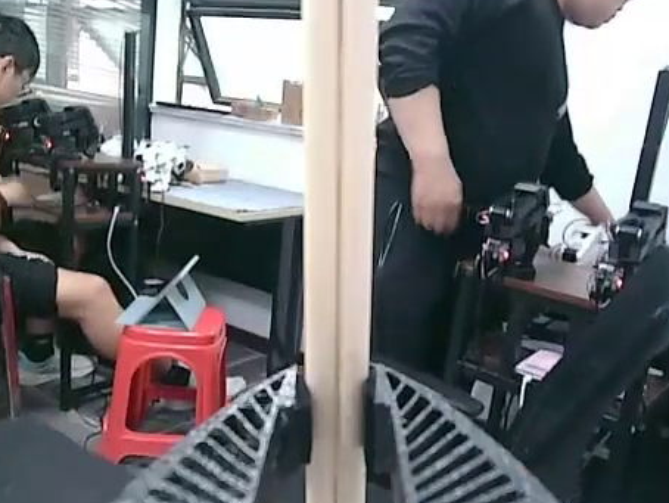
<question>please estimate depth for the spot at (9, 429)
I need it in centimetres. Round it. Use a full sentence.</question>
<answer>In camera coordinates, the spot at (9, 429) has a depth of 66 centimetres.</answer>
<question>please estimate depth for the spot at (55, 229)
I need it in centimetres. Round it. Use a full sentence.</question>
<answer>In camera coordinates, the spot at (55, 229) has a depth of 185 centimetres.</answer>
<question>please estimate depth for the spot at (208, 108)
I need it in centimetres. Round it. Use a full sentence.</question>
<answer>In camera coordinates, the spot at (208, 108) has a depth of 245 centimetres.</answer>
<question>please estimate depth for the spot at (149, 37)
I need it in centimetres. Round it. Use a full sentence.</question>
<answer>In camera coordinates, the spot at (149, 37) has a depth of 265 centimetres.</answer>
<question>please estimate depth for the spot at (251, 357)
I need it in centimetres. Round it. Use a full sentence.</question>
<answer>In camera coordinates, the spot at (251, 357) has a depth of 226 centimetres.</answer>
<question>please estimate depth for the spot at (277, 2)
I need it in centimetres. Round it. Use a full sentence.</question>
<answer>In camera coordinates, the spot at (277, 2) has a depth of 230 centimetres.</answer>
